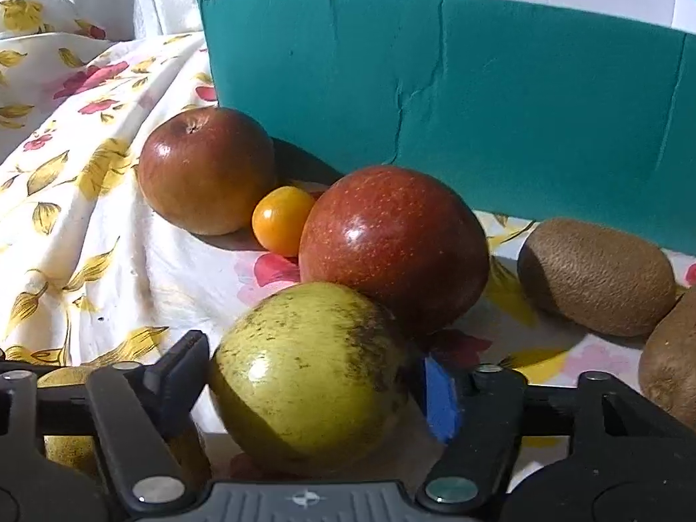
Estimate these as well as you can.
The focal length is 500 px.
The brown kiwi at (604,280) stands 3.5 cm high.
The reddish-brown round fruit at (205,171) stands 5.4 cm high.
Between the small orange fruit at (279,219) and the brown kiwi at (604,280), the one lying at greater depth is the small orange fruit.
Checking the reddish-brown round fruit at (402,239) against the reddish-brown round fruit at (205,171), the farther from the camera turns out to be the reddish-brown round fruit at (205,171).
